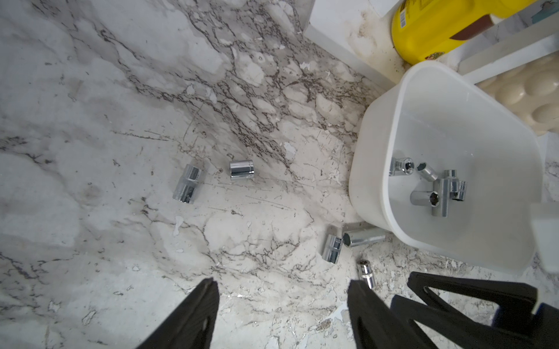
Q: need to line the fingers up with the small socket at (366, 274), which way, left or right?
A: Right
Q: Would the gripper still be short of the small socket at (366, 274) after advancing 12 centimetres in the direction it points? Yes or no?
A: No
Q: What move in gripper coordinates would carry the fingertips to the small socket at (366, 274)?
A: 9.6 centimetres to the right; 10.4 centimetres down; 9.0 centimetres forward
